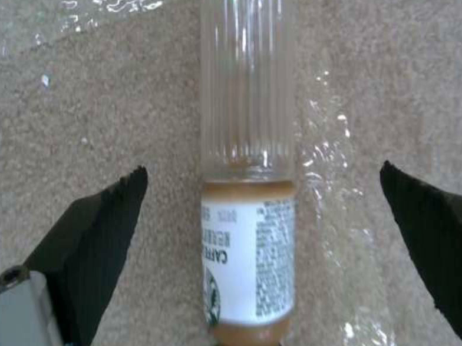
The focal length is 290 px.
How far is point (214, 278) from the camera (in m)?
0.15
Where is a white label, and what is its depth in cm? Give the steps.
Location: (248, 238)
Endpoints: (203, 262), (293, 260)
Span in pixels = sqrt((293 - 203)^2 + (262 - 260)^2) = 90 px
Physical span ≈ 4.8 cm
Depth = focal length * physical span / span in pixels = 290 * 4.8 / 90 = 15.5 cm
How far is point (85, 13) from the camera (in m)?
0.17
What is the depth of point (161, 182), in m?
0.18
